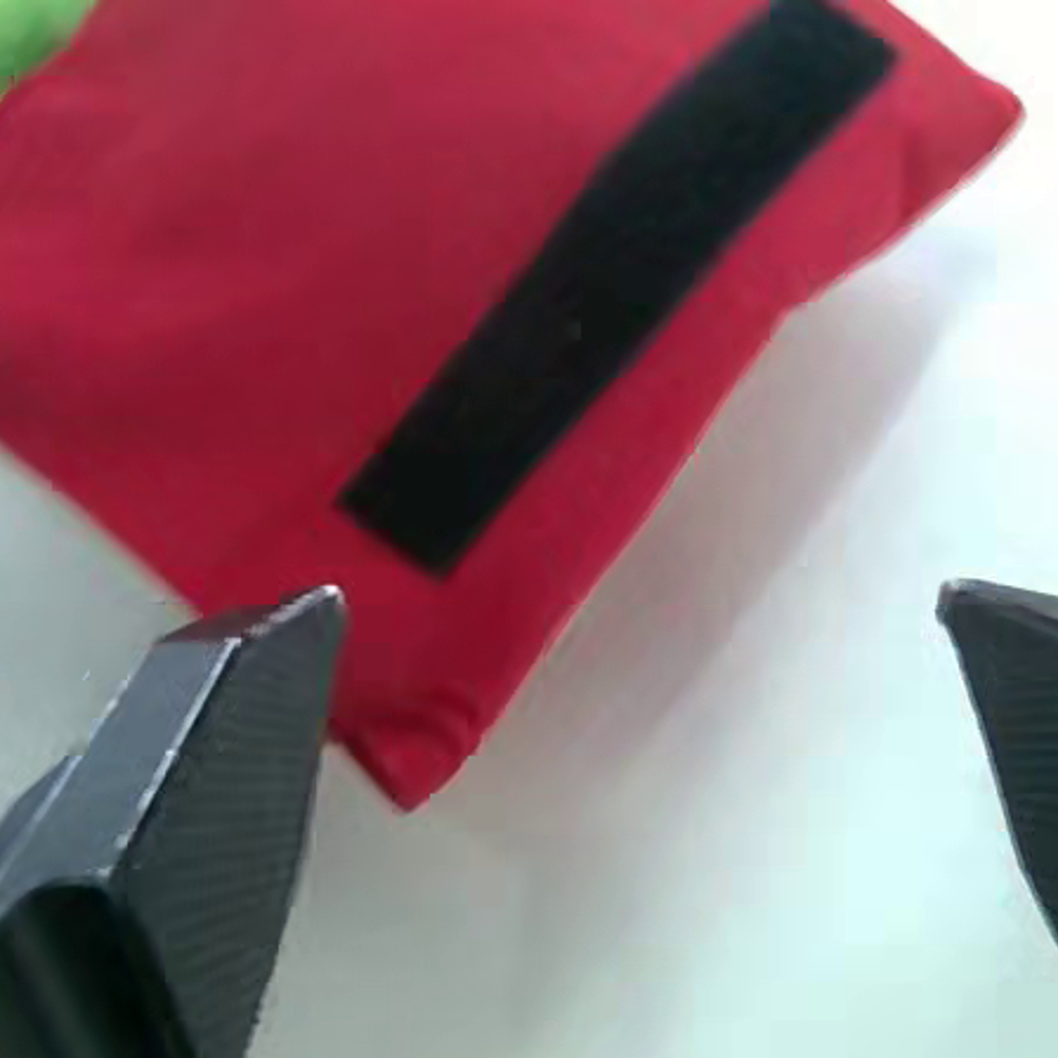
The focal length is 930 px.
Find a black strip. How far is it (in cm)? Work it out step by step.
Position in the image: (723, 140)
Edges: (558, 226), (664, 319)
Apparent span = √((664 - 558)² + (319 - 226)²) = 141 px
Physical span ≈ 2.2 cm
Distance from the camera = focal length · physical span / apparent span = 930 · 2.2 / 141 = 14.5 cm
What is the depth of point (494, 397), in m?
0.128
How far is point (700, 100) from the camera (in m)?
0.152
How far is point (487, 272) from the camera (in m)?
0.136
